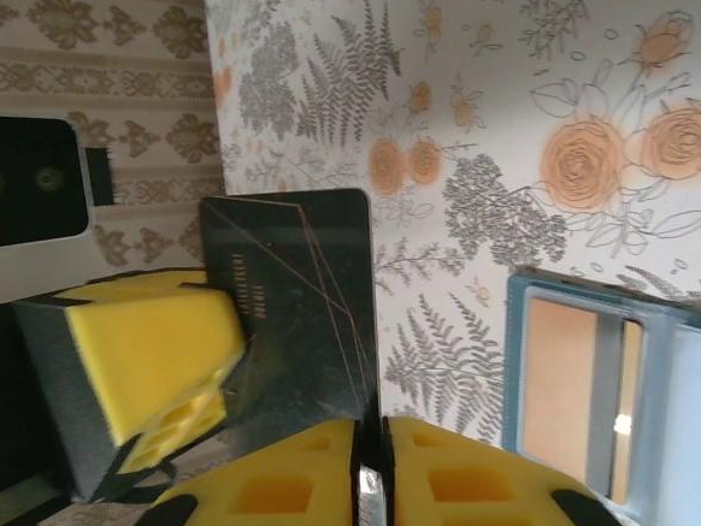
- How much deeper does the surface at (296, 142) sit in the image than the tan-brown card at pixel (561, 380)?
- The gap is 0.22 m.
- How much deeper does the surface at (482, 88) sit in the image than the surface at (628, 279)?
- The gap is 0.05 m.
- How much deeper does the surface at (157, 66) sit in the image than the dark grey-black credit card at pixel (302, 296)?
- The gap is 0.53 m.
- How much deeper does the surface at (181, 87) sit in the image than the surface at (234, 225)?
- The gap is 0.54 m.
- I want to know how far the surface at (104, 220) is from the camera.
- 0.61 m, roughly.
